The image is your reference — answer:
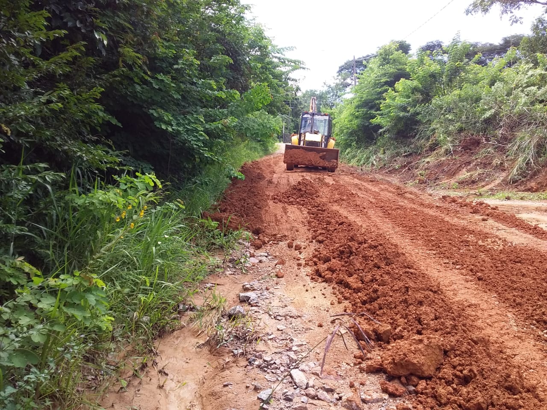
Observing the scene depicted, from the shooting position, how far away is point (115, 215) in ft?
10.6

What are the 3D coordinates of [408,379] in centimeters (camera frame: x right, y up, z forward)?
(98, -127, 244)

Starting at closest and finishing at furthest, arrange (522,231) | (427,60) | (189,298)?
(189,298), (522,231), (427,60)

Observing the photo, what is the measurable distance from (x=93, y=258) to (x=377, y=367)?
240cm

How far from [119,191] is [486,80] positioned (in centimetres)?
1334

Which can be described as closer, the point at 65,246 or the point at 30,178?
the point at 30,178

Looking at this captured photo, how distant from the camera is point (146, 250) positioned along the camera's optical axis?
3.38 m

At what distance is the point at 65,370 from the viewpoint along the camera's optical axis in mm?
2119

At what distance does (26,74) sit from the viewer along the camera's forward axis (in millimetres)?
2545

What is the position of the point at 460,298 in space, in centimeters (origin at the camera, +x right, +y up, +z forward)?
(180, -90, 325)

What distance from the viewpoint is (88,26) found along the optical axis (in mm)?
3613

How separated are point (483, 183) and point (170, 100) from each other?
859cm

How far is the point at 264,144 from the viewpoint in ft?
67.5

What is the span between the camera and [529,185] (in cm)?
830

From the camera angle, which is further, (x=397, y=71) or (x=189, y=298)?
(x=397, y=71)

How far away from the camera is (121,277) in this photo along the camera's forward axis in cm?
308

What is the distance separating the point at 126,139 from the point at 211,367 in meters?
3.50

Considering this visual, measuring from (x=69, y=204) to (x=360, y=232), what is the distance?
3.87 metres

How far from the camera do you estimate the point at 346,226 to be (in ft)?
18.4

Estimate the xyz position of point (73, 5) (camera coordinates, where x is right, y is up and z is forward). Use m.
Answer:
(-2.05, 2.05, 3.45)

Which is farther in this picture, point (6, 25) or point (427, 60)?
point (427, 60)

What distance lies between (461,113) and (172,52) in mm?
10700

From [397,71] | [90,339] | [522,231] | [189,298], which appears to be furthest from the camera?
[397,71]
